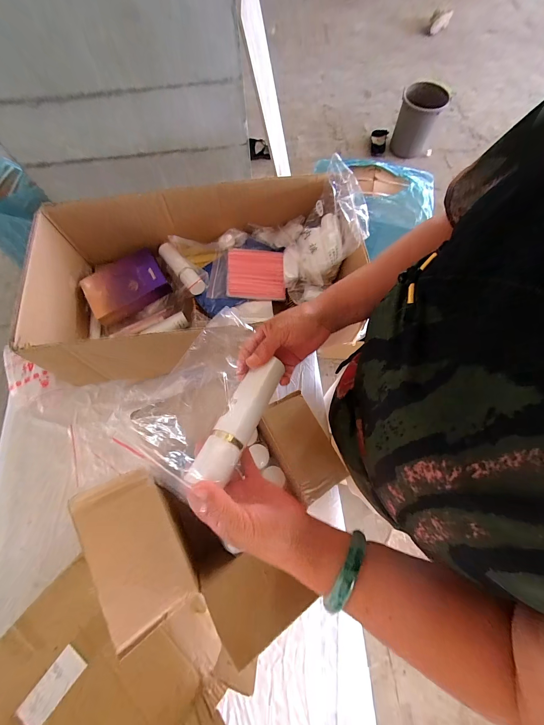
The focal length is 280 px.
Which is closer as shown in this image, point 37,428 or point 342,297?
point 342,297

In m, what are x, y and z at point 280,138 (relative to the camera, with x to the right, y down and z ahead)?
(0.032, -0.879, 1.086)

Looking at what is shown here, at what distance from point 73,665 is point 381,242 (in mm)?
1227

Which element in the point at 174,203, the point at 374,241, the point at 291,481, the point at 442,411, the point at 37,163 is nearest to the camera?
the point at 442,411

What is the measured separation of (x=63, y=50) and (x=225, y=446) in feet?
2.773

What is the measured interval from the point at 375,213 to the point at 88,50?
0.792 meters

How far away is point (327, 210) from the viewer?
0.634 meters

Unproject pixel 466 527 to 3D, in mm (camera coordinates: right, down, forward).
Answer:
(122, 104, 173)

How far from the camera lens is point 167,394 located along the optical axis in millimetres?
655

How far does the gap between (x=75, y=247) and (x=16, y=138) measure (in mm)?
280

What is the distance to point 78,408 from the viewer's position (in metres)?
0.682

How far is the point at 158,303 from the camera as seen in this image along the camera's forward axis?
0.722m

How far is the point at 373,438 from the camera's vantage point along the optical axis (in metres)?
0.244

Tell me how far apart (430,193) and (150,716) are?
1.413 meters

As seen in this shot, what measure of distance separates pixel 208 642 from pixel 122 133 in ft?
3.449

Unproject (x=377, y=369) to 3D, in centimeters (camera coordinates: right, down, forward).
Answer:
(9.5, 0.6, 24.8)

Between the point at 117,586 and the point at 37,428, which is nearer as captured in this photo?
the point at 117,586

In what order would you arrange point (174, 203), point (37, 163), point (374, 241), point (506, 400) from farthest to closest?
point (374, 241), point (37, 163), point (174, 203), point (506, 400)

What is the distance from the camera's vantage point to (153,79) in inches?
22.79

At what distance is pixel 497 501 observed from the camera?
0.155 metres

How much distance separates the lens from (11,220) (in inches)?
39.52

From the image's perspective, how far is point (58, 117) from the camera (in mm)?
625

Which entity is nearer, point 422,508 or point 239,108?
point 422,508
